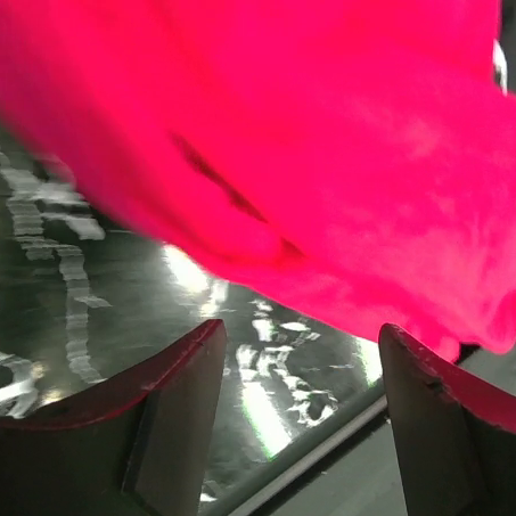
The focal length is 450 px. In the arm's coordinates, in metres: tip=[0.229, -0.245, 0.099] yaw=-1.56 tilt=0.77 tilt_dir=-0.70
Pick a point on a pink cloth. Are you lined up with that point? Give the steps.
Pink cloth: pixel (370, 199)
Going straight down, the gripper lands at: (218, 276)
Offset right in the picture ≈ 0.080 m
Offset up in the picture ≈ 0.033 m
Picture right, in the arm's axes = (cos(yaw), sin(yaw)) = (cos(-1.56), sin(-1.56)) = (0.011, -1.000)
Picture up, in the arm's axes = (-sin(yaw), cos(yaw)) = (1.000, 0.011)
Move = offset right · picture right + offset up · picture up = 0.080 · (0.011, -1.000) + 0.033 · (1.000, 0.011) = (0.034, -0.080) m
New position = tip + move = (0.229, -0.245) + (0.034, -0.080) = (0.263, -0.325) m
Distance to move = √(0.034² + (-0.080)²) = 0.087 m
Lined up (within 0.02 m)? 0.087 ≥ 0.02, so no
